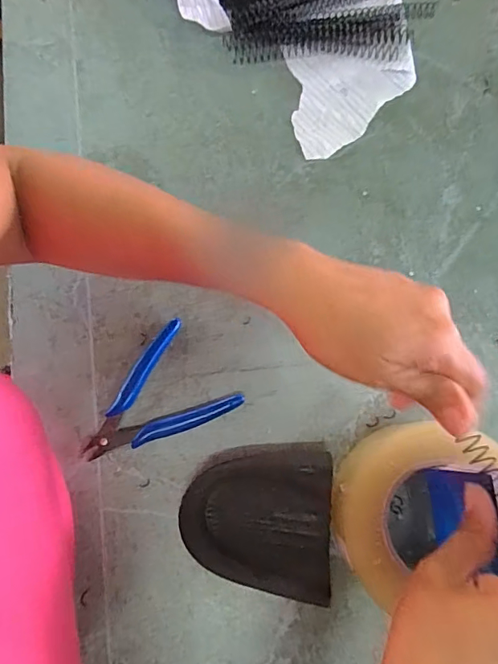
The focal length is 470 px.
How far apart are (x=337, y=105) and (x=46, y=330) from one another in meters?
0.32

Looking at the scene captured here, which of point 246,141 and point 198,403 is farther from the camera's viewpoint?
point 246,141

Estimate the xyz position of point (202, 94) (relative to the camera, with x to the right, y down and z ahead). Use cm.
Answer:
(-4.3, -21.7, 43.2)

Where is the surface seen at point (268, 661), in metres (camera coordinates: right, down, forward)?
(0.014, 0.233, 0.335)

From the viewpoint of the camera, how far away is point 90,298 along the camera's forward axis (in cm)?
39.1

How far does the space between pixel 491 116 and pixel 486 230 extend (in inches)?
4.56

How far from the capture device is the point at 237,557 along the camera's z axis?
12.96 inches

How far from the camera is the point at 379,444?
0.32 metres

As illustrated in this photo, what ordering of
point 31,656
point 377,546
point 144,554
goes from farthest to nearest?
point 144,554 > point 377,546 > point 31,656

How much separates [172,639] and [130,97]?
17.56 inches

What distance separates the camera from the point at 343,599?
34.2cm

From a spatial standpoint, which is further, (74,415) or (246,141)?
(246,141)

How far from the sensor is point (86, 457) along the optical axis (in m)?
0.36

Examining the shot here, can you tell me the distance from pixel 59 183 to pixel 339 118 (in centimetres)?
26.8

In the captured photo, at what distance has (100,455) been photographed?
36.2cm

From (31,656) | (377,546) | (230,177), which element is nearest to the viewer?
(31,656)

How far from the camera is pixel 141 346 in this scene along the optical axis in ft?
1.26

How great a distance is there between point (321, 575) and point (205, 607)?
0.09 metres

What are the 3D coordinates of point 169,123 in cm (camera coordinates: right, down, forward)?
(-7.2, -18.7, 42.6)

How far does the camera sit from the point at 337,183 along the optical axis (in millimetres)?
416

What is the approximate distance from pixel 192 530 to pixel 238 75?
0.39 meters

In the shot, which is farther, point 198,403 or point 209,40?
point 209,40

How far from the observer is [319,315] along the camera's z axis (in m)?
0.23
